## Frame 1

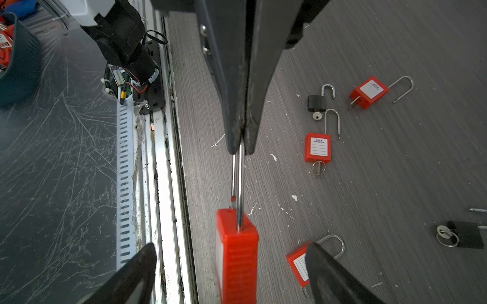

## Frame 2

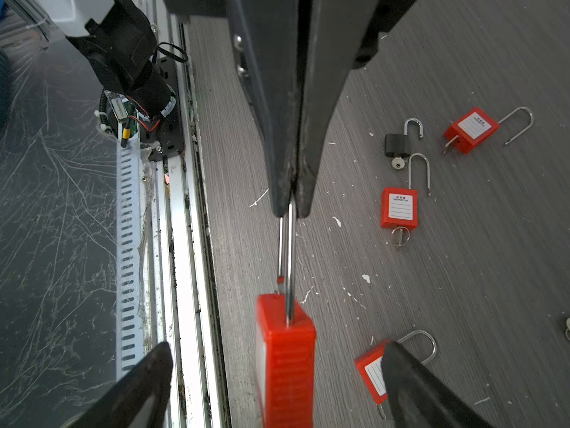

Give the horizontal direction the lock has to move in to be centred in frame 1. left
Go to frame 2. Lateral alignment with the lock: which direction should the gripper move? right
